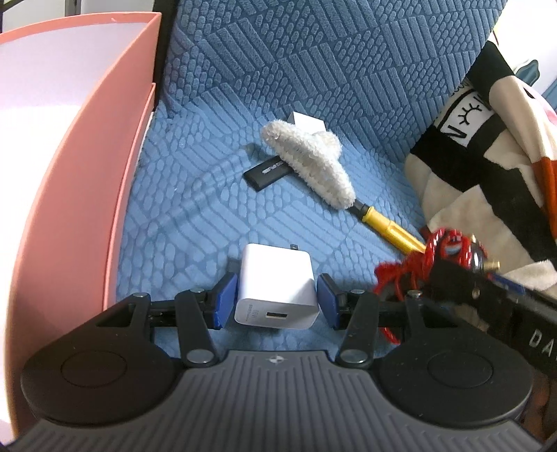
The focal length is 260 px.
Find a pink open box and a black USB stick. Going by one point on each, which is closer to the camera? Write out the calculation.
Pink open box: pixel (115, 181), depth ~ 14.7 cm
Black USB stick: pixel (266, 172), depth ~ 25.4 cm
Compare the depths: 14.7 < 25.4
Closer: pink open box
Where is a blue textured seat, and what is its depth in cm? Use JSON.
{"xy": [195, 209], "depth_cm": 20.9}
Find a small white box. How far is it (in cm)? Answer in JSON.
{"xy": [308, 122], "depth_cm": 29.8}
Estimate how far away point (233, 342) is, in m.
0.16
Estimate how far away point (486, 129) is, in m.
0.26
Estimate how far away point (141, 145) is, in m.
0.22
